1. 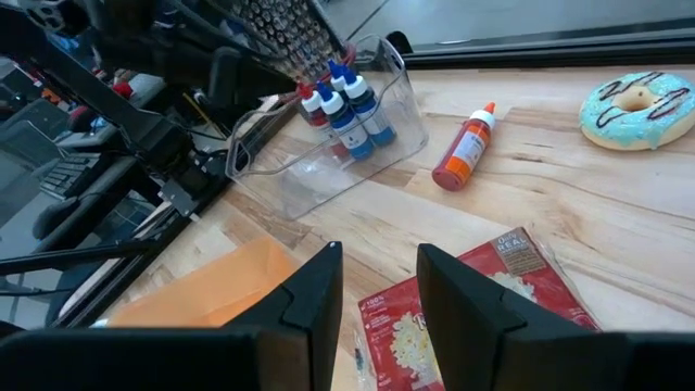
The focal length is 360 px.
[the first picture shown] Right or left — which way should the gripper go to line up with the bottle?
right
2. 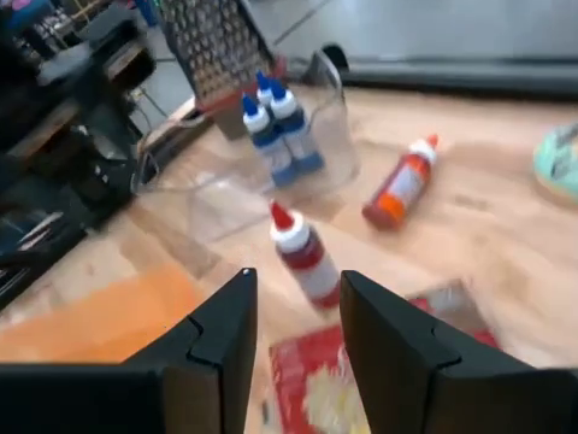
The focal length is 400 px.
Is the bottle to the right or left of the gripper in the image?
right
